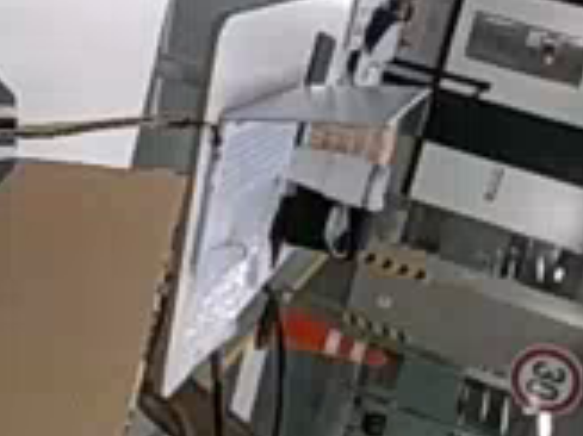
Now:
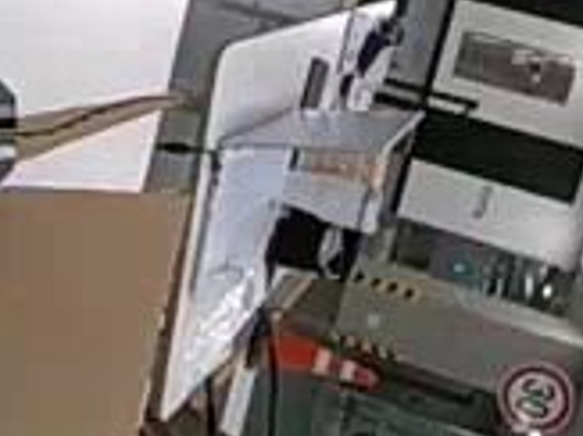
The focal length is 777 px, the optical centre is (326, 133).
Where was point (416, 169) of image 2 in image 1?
[428, 152]
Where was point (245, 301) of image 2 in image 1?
[249, 279]
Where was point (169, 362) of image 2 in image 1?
[170, 339]
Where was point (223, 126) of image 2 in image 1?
[224, 99]
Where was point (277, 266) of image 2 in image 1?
[282, 244]
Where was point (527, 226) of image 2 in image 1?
[540, 209]
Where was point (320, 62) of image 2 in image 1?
[326, 37]
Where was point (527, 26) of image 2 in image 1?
[541, 8]
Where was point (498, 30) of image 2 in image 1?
[512, 12]
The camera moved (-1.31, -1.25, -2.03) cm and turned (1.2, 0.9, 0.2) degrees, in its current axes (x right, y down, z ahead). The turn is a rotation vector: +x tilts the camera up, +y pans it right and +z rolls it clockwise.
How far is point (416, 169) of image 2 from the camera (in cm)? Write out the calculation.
In image 1: (428, 152)
Lens distortion: small
Without the rotation = (428, 152) rotated by (-1.2, -0.9, -0.2) degrees = (416, 168)
Parallax in y = 168 − 169 = -1 px, too small to triangulate
Estimated depth ≈ 1058.4 cm
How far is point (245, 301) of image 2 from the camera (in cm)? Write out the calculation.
In image 1: (249, 279)
Lens distortion: small
Without the rotation = (249, 279) rotated by (-1.2, -0.9, -0.2) degrees = (237, 296)
Parallax in x = 237 − 245 = -8 px, too small to triangulate
Estimated depth ≈ 141.0 cm
